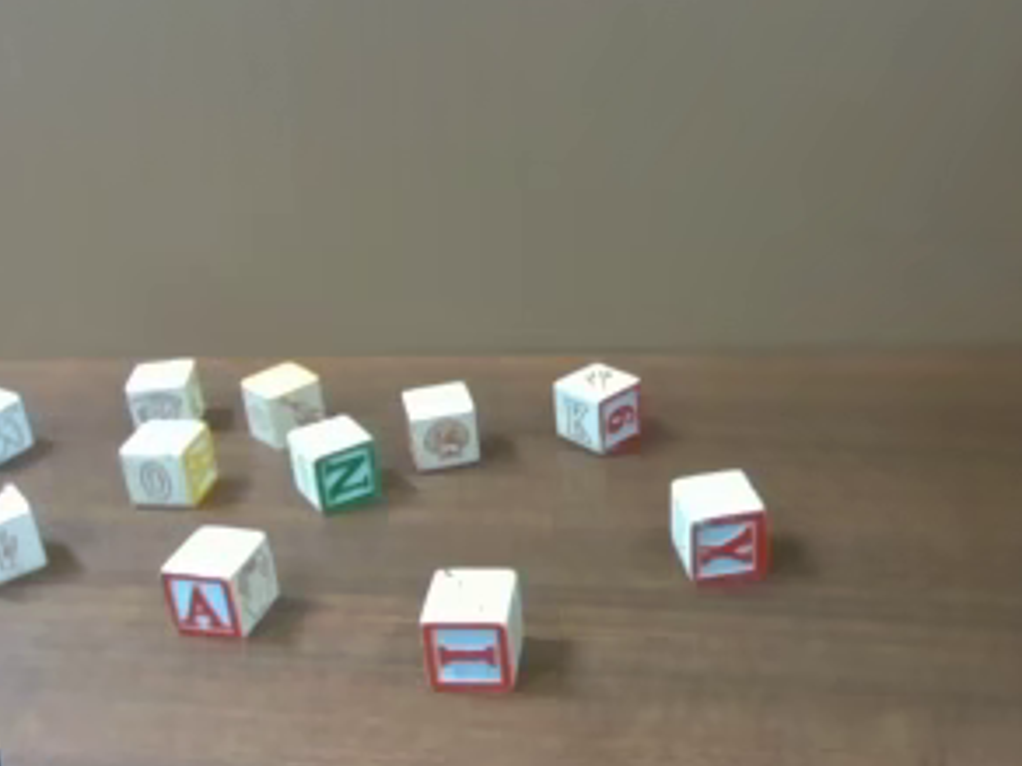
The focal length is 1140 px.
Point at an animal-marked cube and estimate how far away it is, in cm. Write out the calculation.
Position in the image: (474, 599)
Edge pixels: (472, 571), (472, 690)
Apparent span = 690 - 571 = 119 px
Real span ~ 4.0 cm
Distance = focal length * real span / apparent span = 1140 * 4.0 / 119 = 38.3 cm
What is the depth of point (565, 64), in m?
0.568
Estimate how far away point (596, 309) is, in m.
0.625
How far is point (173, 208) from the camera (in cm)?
63.5
